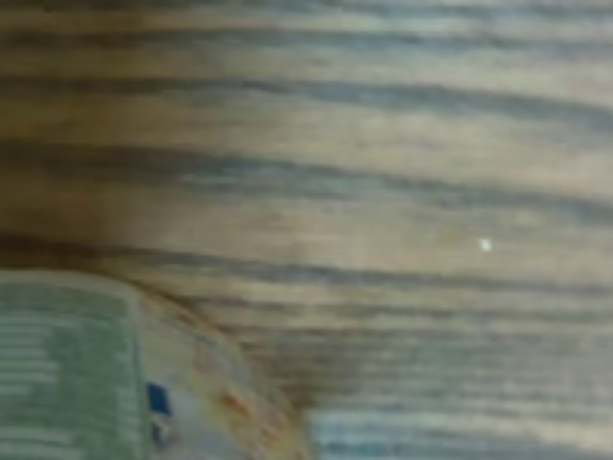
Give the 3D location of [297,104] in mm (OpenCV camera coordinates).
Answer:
(-1, -13, 105)

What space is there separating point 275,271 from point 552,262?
29mm

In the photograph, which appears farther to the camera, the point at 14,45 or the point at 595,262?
the point at 595,262

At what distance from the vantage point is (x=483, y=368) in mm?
121

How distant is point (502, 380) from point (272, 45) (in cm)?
4.8

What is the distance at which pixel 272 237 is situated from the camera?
0.361 ft

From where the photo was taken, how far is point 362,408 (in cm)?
12.0

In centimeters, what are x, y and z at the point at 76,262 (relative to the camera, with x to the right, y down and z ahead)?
(-2.4, 0.3, 10.6)

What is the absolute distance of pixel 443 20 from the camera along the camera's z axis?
0.106 m

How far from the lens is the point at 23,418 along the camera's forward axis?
0.279 feet

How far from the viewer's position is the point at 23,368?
0.303 ft

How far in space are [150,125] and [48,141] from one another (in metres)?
0.011

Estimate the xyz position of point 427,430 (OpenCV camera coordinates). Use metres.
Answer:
(0.013, 0.023, 0.123)

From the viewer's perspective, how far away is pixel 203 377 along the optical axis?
10.2 cm

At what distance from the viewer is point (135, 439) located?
8.6 cm

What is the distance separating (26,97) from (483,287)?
0.053 meters

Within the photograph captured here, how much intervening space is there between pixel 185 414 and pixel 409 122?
3.8 centimetres

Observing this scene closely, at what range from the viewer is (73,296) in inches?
4.04
